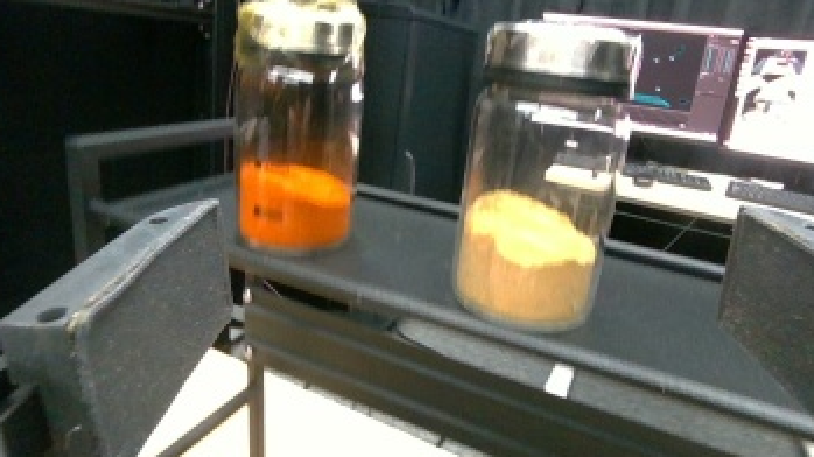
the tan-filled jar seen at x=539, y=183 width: 5.0 centimeters
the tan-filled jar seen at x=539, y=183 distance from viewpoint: 16.6 centimeters
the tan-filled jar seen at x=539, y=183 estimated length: 10.2 centimeters
